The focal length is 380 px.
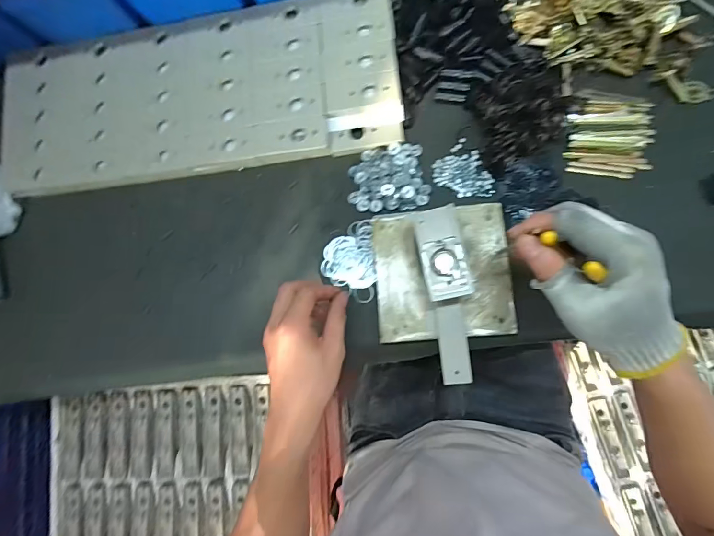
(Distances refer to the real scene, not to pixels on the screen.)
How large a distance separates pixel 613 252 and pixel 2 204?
75.4cm

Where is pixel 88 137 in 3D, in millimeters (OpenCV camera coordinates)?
(-370, -180, 539)

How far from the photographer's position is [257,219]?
0.504 metres

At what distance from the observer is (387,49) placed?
0.470 m

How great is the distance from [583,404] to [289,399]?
0.682m

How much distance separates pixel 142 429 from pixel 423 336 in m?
0.611

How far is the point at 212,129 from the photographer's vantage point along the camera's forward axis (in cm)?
50.5

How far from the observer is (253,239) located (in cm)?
50.4

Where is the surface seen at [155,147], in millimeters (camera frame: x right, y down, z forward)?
(-270, -162, 520)

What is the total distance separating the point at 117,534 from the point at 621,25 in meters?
1.102

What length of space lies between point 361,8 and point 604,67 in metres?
0.308

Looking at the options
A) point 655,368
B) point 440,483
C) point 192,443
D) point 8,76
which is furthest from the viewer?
point 192,443

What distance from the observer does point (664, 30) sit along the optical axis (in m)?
0.409

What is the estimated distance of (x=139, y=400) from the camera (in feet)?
2.419

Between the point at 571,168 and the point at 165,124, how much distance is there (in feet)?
1.724

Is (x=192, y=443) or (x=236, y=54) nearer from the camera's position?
(x=236, y=54)

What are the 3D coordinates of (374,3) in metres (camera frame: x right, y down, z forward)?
(0.024, -0.340, 0.481)

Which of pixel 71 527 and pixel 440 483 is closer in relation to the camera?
pixel 440 483

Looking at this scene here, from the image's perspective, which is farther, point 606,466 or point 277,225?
point 606,466

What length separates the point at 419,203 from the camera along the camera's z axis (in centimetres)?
46.0

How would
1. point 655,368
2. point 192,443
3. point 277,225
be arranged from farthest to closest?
1. point 192,443
2. point 277,225
3. point 655,368

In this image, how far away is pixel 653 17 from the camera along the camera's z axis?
1.332 ft

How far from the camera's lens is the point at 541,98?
42.4cm
